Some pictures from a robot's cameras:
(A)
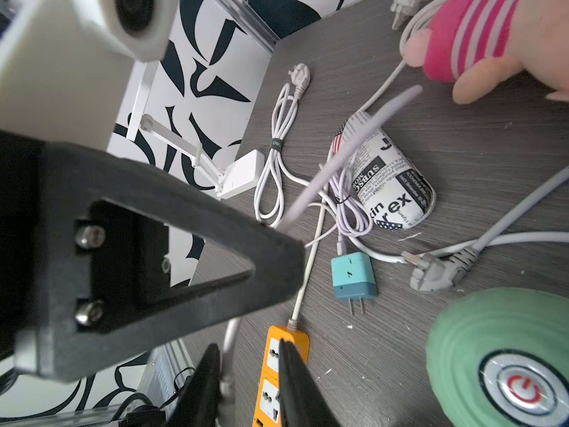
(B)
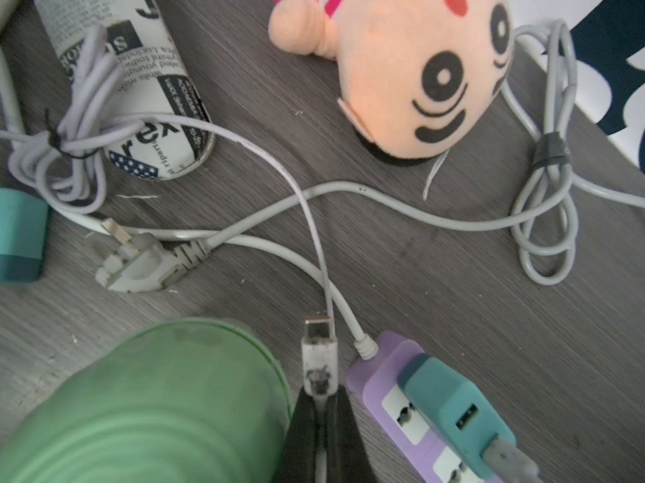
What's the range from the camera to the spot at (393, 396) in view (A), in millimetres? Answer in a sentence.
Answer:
Seen from the camera, the spot at (393, 396) in view (A) lies at a depth of 244 mm.
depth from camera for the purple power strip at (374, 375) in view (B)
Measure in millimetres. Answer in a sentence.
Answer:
The camera is separated from the purple power strip at (374, 375) in view (B) by 160 mm.
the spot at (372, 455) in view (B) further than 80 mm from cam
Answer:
Yes
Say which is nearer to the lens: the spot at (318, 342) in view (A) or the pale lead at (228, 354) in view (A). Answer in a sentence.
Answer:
Looking at the spot at (318, 342) in view (A) and the pale lead at (228, 354) in view (A), what sits nearer the lens is the pale lead at (228, 354) in view (A).
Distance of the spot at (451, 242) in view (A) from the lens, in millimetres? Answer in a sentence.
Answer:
The distance between the lens and the spot at (451, 242) in view (A) is 247 mm.
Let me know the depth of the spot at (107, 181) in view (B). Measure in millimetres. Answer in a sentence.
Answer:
The camera's distance to the spot at (107, 181) in view (B) comes out to 171 mm.
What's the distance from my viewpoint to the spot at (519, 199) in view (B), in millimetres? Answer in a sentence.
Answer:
The distance from the camera to the spot at (519, 199) in view (B) is 230 mm.
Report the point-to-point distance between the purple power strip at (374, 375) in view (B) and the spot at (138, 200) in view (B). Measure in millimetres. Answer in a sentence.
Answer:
As the crow flies, the purple power strip at (374, 375) in view (B) to the spot at (138, 200) in view (B) is 177 mm.
